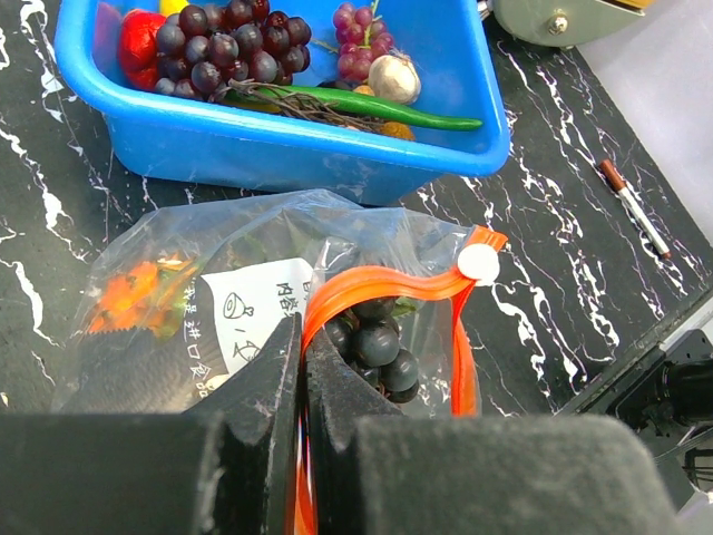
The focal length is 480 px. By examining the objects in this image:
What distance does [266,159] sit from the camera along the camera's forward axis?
336 mm

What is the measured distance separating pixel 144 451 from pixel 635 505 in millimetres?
33

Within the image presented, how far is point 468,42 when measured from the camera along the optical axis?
407 mm

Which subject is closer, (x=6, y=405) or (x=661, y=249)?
(x=6, y=405)

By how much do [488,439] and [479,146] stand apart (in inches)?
14.39

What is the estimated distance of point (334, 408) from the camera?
82 millimetres

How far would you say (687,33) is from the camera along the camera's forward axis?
0.658m

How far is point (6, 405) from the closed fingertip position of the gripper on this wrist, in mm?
246

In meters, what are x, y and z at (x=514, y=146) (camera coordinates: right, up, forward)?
(0.181, 0.140, 0.580)

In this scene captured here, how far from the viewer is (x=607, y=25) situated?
0.625 m

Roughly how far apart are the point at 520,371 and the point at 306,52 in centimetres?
35.0

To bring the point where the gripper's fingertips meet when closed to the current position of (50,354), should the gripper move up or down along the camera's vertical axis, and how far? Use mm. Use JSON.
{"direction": "down", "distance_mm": 37}

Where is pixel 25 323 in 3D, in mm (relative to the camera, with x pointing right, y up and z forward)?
(-218, -37, 295)

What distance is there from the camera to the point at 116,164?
359mm

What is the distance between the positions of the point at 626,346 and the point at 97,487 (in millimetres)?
609

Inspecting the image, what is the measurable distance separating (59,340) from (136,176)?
0.137 metres

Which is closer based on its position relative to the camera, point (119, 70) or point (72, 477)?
point (72, 477)

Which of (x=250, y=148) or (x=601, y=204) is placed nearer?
(x=250, y=148)

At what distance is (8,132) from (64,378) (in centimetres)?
18.9

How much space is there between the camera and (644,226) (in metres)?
0.635

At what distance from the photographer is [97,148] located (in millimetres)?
356

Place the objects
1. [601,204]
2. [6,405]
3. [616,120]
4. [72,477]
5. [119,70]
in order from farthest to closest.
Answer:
[616,120], [601,204], [119,70], [6,405], [72,477]

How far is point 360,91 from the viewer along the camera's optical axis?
388mm

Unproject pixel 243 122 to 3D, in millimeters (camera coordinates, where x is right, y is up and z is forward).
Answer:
(-66, 84, 274)

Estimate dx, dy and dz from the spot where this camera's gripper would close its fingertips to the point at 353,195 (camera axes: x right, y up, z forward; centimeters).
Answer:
(1.4, 8.2, 26.7)

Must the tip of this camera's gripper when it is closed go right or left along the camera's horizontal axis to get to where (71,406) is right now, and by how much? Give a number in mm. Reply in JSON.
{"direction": "left", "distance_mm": 161}

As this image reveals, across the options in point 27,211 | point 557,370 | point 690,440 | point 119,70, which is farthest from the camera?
point 690,440
